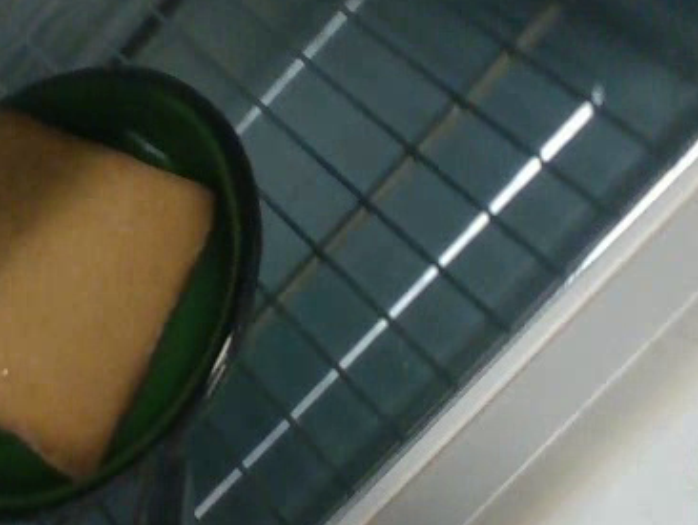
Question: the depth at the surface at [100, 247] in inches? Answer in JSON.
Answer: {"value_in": 15.1}

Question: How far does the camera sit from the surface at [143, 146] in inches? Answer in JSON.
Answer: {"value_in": 16.0}

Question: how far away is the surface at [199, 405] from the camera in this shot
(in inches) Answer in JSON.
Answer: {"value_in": 14.1}

